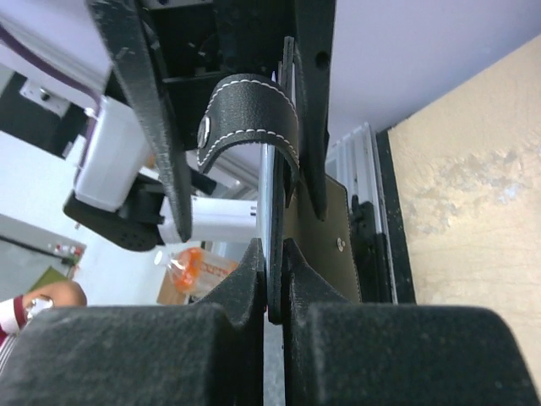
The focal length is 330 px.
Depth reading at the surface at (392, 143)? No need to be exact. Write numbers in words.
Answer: twenty-five inches
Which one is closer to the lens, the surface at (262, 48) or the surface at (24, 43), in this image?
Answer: the surface at (262, 48)
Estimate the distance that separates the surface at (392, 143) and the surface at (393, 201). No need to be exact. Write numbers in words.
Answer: five inches
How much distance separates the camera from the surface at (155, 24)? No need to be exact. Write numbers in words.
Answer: seven inches
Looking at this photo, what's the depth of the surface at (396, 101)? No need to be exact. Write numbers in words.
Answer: twenty-five inches
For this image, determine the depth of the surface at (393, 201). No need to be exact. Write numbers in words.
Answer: twenty-two inches
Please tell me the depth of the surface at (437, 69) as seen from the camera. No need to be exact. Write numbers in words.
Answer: twenty-three inches
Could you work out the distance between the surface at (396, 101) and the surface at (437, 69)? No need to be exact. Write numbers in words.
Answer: four inches
